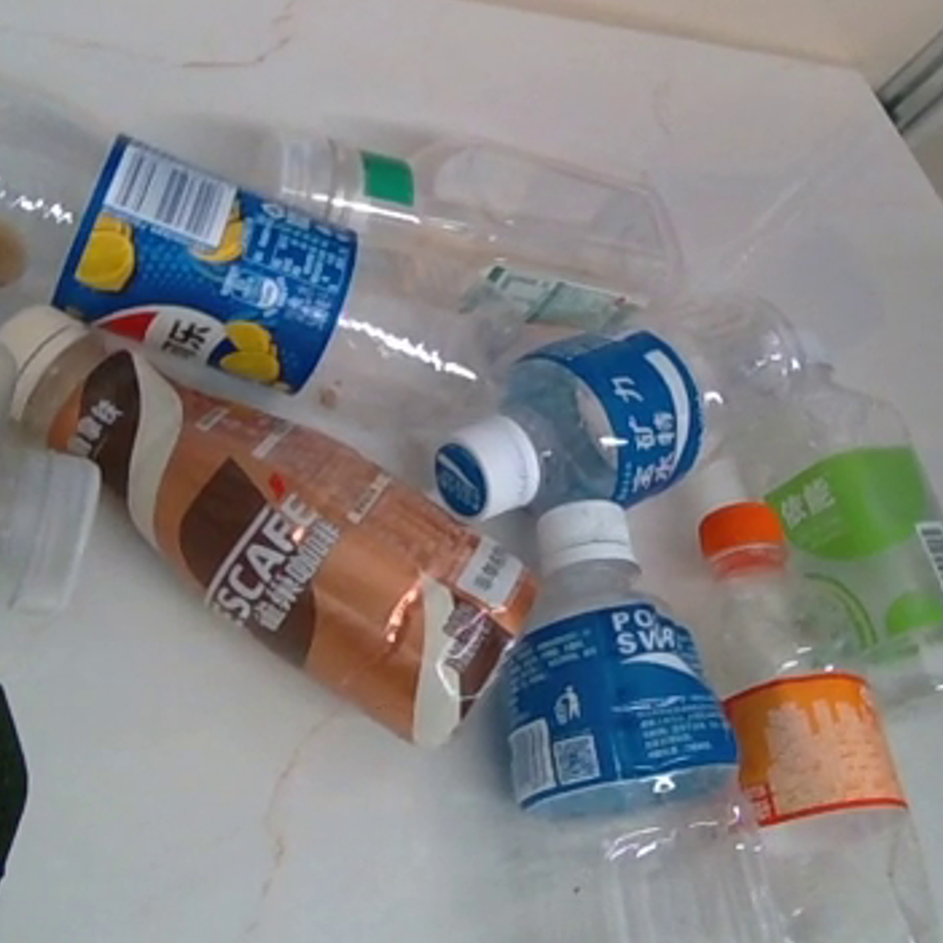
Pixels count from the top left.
- On screen, is the brown-label bottle at 280,557 positioned down or up compared with the orange-label bottle at 818,745? Format: JSON
- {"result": "up"}
- which way does the green-label bottle at 869,530 move in the image to get to the blue-label bottle at 603,678, up or down? Format: JSON
- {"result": "down"}
- Along the image's horizontal axis, which side of the brown-label bottle at 280,557 do the jaws fall on? Format: JSON
- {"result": "right"}
- to bring the green-label bottle at 869,530 to the brown-label bottle at 280,557, closer to camera or farther from camera? Format: JSON
- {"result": "closer"}
- Given the blue-label bottle at 603,678, is the brown-label bottle at 280,557 left or right of it in the image? Format: JSON
- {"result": "left"}
